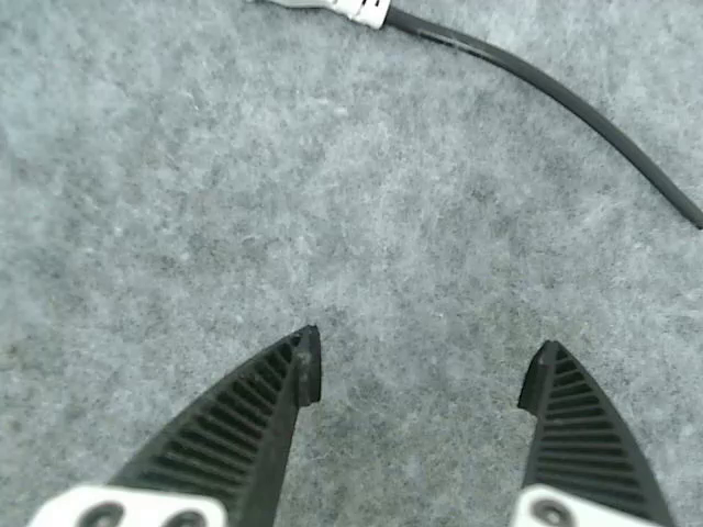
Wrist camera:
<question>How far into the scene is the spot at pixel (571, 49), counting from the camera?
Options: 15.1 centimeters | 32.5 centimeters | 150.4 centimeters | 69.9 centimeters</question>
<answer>15.1 centimeters</answer>
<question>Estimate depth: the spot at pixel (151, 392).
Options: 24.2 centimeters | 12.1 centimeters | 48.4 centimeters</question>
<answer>12.1 centimeters</answer>
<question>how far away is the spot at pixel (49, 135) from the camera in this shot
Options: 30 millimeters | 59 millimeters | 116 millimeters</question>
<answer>116 millimeters</answer>
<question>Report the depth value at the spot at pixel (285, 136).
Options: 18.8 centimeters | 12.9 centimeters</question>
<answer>12.9 centimeters</answer>
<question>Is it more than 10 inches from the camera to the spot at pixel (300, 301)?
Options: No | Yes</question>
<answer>No</answer>
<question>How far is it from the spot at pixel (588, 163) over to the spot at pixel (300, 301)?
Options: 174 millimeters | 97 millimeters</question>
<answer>97 millimeters</answer>
